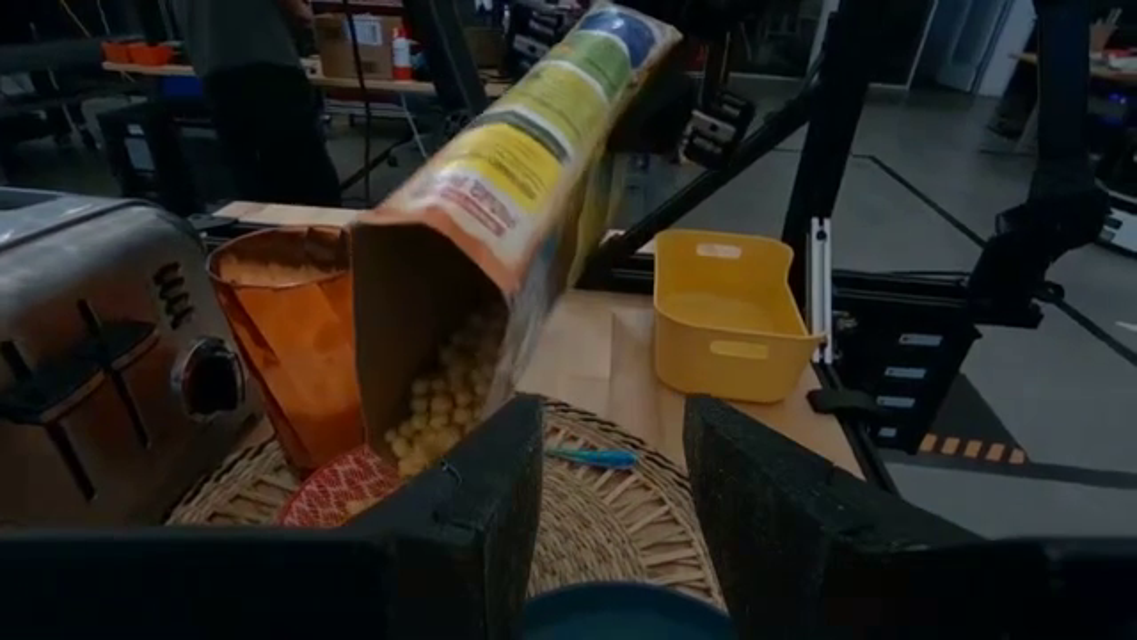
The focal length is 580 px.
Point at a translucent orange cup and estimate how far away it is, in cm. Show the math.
Position in the image: (281, 267)
Edges: (276, 228), (295, 467)
Apparent size = sqrt((295 - 276)^2 + (467 - 228)^2) = 240 px
Physical size ≈ 16.1 cm
Depth = focal length * physical size / apparent size = 580 * 16.1 / 240 = 38.9 cm
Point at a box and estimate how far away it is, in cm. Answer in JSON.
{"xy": [377, 27], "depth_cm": 265.3}
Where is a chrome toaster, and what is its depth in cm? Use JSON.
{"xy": [128, 408], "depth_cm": 31.9}
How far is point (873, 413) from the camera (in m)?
0.500
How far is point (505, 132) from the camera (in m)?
0.222
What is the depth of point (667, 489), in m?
0.407
